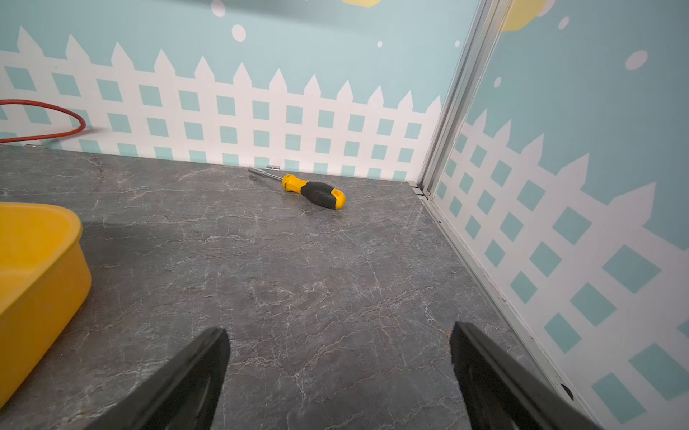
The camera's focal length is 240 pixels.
[INFO] forward TCP travel left to the yellow-and-black screwdriver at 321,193 (centimeters): 28.4
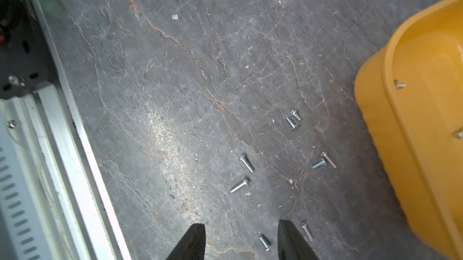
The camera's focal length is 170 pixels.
[INFO] forward TCP travel left to the tiny silver threaded screw at 263,237 (centimeters): 7.3
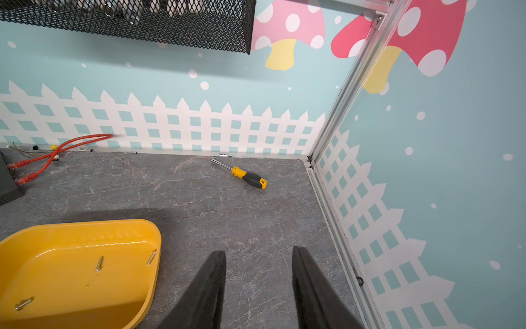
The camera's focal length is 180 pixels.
[INFO] forward TCP travel left to the yellow-and-black screwdriver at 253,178 (centimeters): 38.9
